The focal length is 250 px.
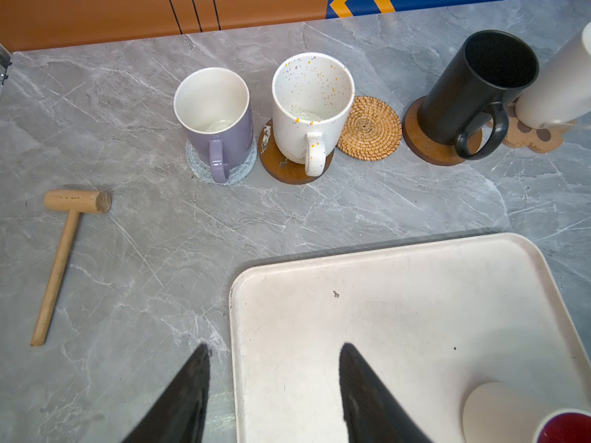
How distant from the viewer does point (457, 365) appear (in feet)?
0.96

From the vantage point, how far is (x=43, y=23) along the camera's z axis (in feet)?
1.28

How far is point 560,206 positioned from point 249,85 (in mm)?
472

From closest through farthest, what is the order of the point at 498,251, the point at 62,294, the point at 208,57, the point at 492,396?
the point at 492,396
the point at 62,294
the point at 498,251
the point at 208,57

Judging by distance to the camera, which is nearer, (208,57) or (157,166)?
(157,166)

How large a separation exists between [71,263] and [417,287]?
1.436 ft

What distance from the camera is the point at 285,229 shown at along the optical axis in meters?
0.33

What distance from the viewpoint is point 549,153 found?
0.39 meters

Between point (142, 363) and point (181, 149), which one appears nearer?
point (142, 363)

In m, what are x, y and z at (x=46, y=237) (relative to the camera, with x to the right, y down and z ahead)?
(-0.333, 0.021, 0.307)

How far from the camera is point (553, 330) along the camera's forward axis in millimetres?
311

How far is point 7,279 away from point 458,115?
23.63 inches

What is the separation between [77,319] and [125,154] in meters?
0.22

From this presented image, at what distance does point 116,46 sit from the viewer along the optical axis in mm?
410

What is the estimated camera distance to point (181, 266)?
30.8 cm

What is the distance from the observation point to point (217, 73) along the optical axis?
289 millimetres

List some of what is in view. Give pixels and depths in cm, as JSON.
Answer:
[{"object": "glossy brown coaster", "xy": [282, 169], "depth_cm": 34.4}, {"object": "grey-white woven coaster", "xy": [241, 172], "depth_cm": 34.4}, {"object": "paw-shaped coaster", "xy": [532, 140], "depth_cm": 38.4}, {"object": "wooden mallet", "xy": [60, 260], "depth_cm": 28.7}, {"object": "plain brown coaster", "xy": [424, 148], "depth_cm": 36.7}, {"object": "grey marble table", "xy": [351, 214], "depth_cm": 34.2}]

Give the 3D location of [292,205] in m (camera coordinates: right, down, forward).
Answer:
(-0.006, -0.021, 0.341)
